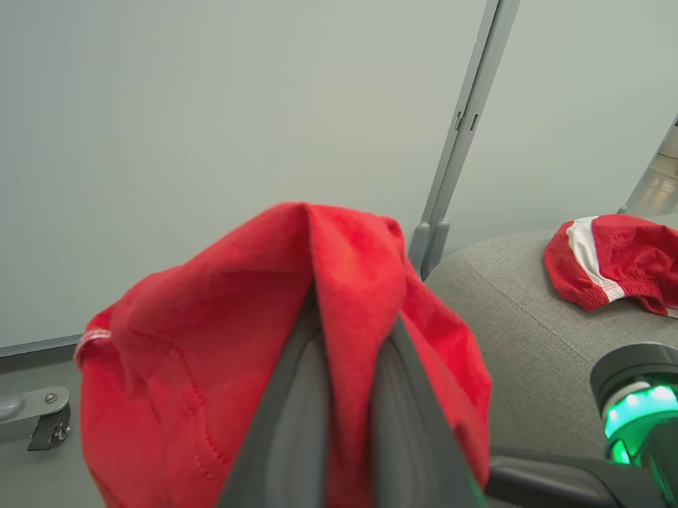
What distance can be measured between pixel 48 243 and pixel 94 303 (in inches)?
5.06

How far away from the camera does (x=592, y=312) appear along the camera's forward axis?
42.4 cm

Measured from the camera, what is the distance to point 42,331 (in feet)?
1.844

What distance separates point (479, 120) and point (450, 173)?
0.420 feet

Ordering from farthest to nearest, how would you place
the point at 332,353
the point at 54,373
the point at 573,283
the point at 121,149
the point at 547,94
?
the point at 547,94, the point at 54,373, the point at 121,149, the point at 573,283, the point at 332,353

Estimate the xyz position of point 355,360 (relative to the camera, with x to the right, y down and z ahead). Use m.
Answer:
(0.004, 0.022, 0.072)

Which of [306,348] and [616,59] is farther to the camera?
[616,59]

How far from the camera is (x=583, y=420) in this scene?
36.6cm

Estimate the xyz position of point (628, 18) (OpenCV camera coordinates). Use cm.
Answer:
(70.7, -57.3, 77.8)

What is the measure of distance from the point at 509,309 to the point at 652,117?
114.1cm

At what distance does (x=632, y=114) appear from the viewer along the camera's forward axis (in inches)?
39.82

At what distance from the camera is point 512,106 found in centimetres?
76.3

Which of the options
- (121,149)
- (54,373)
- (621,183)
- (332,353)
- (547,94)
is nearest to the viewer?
(332,353)

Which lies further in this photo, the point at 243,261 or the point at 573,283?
the point at 573,283

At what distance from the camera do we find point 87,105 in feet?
1.396

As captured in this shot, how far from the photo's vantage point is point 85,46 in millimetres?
390

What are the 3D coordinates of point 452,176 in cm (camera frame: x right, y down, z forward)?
(26.9, -18.4, 80.1)

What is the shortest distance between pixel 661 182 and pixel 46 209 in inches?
174.23

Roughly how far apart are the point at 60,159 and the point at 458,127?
0.713 metres

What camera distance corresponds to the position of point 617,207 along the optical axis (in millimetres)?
1316

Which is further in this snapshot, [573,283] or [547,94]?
[547,94]

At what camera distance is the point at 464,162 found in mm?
794

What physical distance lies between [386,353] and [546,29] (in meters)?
0.896
